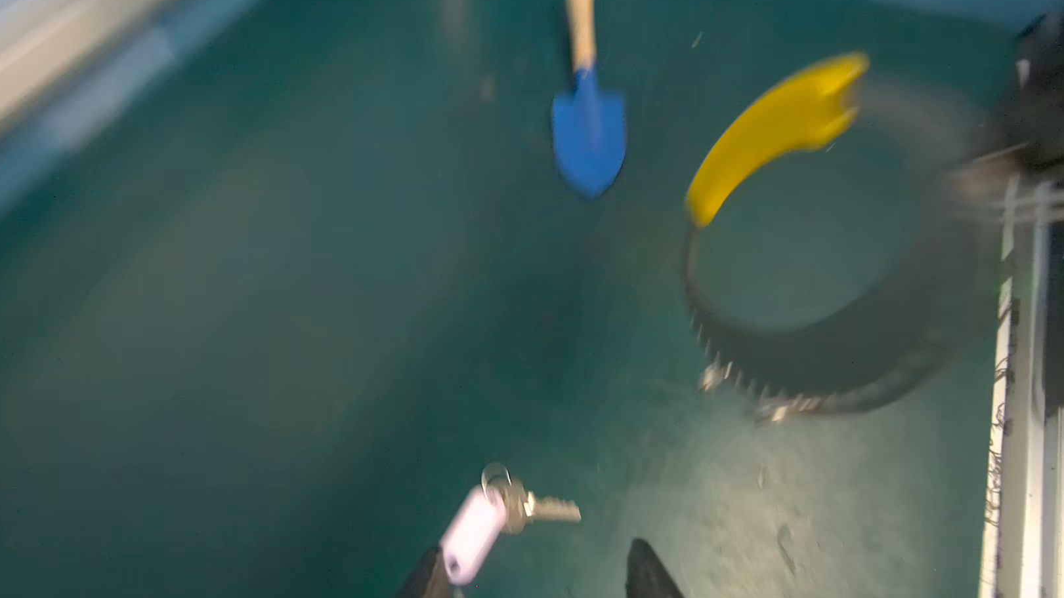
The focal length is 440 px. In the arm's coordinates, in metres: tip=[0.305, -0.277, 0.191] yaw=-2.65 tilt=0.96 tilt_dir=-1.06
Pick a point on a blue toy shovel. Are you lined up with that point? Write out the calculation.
Blue toy shovel: pixel (589, 135)
Going straight down, the gripper lands at: (533, 564)
Gap right in the picture ≈ 0.048 m
Gap up in the picture ≈ 0.295 m
Picture right, in the arm's axes = (cos(yaw), sin(yaw)) = (cos(-2.65), sin(-2.65)) = (-0.882, -0.472)
Picture up, in the arm's axes = (-sin(yaw), cos(yaw)) = (0.472, -0.882)
Move = gap right × picture right + gap up × picture up = 0.048 × (-0.882, -0.472) + 0.295 × (0.472, -0.882) = (0.097, -0.283) m
Goal = tip + move = (0.305, -0.277) + (0.097, -0.283) = (0.402, -0.560) m
Distance to move = √(0.097² + (-0.283)²) = 0.299 m
Lined up (within 0.02 m)? 0.299 ≥ 0.02, so no
